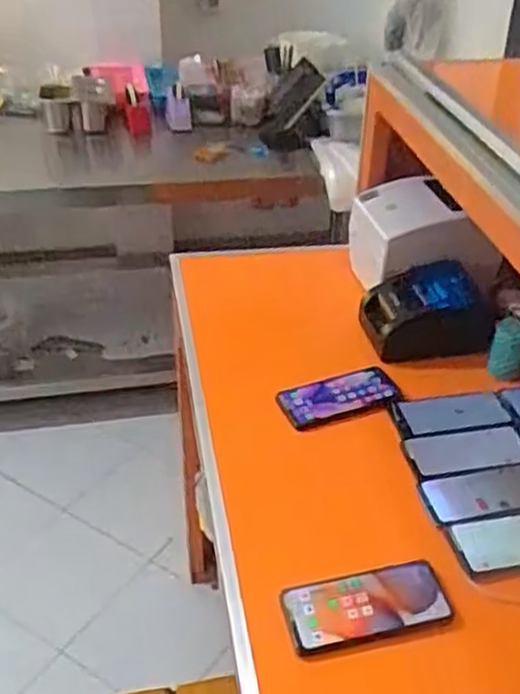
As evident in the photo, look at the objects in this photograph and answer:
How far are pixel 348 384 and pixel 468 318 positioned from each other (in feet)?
0.725

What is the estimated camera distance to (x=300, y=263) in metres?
1.459

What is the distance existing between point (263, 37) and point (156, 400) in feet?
4.161

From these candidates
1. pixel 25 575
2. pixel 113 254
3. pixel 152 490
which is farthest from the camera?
pixel 113 254

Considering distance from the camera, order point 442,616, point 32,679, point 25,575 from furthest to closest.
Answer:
point 25,575
point 32,679
point 442,616

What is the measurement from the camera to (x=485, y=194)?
1170mm

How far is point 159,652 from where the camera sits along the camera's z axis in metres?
1.766

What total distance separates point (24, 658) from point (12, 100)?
1551 mm

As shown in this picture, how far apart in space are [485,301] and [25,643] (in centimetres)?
130.6

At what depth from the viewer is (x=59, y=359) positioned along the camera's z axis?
230.2 cm

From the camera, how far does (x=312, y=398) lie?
1.081 m

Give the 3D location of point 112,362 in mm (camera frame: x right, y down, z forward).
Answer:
(-430, 45, 2296)

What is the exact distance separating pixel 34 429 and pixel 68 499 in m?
0.265

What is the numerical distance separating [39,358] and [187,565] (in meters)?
0.798

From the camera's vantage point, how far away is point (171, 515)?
6.779 ft

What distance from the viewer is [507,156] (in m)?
1.042

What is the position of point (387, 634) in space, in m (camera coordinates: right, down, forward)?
(0.129, 0.291, 0.774)

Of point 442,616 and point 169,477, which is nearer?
point 442,616

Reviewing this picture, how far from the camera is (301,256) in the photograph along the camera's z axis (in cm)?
144.5

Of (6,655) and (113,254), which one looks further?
(113,254)

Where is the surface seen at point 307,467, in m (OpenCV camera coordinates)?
(0.107, 0.270, 1.731)

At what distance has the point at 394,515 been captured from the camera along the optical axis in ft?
5.597

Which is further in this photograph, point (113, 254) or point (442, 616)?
point (113, 254)
